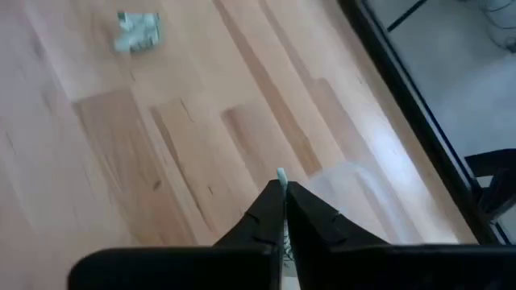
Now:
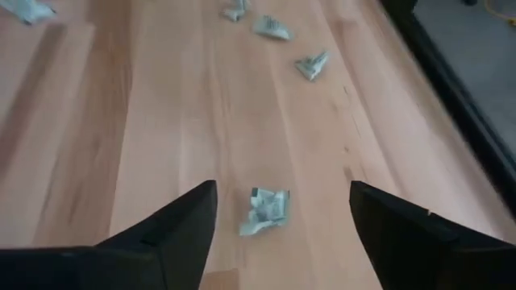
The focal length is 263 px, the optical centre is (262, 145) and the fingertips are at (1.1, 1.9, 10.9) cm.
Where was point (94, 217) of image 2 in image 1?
out of view
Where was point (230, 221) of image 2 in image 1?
[103, 43]
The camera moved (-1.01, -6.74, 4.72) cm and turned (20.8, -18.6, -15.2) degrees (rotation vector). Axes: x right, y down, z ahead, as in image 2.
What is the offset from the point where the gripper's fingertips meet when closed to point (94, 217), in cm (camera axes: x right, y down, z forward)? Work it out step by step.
Same point in image 1: out of view, so can't triangulate
Depth ~ 17.3 cm
Right of the camera ~ -11.2 cm
Down from the camera ~ 4.8 cm
From the fingertips = (right, down, depth) - fingertips = (-11.2, 4.8, 17.3) - (1.1, 1.9, 10.9) = (-12.3, 2.9, 6.4) cm
Between the fingers? no
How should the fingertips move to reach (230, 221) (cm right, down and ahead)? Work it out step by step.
Same point in image 1: (103, 43)
Lens distortion: small
With the camera's turn undone = (103, 43) rotated by (-20.8, 18.6, 15.2) degrees = (225, 128)
Shift in y = 128 - 221 = -93 px
Pixels from centre = 128 - 145 = -17 px
Depth = (focal length * move down - pixels from centre * move ahead) / shift = (263 * (-6.74) - (-17) * 4.72) / (-93) = (-1772.62 - (-80.24)) / (-93) = -1692.38 / (-93) = 18.2 cm
Right of the camera = (x - centre x) * depth / focal length = (230 - 262) * 18.2 / 263 = -2.2 cm
Down from the camera = (y - centre y) * depth / focal length = (221 - 145) * 18.2 / 263 = 5.3 cm
From the fingertips = (right, down, depth) - fingertips = (-2.2, 5.3, 18.2) - (1.1, 1.9, 10.9) = (-3.3, 3.4, 7.3) cm
Between the fingers? no
